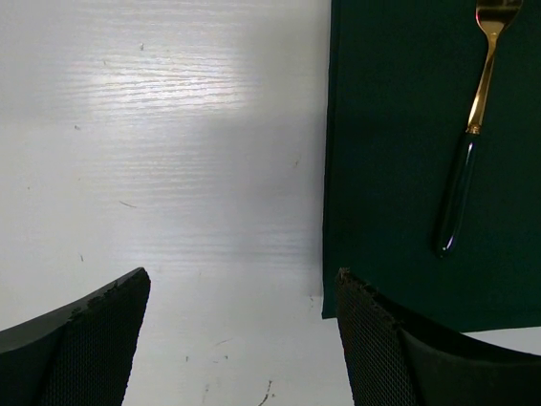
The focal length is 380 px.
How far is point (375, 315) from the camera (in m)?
0.098
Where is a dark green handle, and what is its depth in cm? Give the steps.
Position in the image: (459, 181)
Endpoints: (441, 257), (470, 133)
Span in the image = √((470 − 441)² + (257 − 133)²) = 127 px
Real span ≈ 8.2 cm
Distance = focal length × real span ÷ span in the image = 380 × 8.2 ÷ 127 = 24.5 cm
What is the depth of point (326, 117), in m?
0.230
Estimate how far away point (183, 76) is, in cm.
22.2
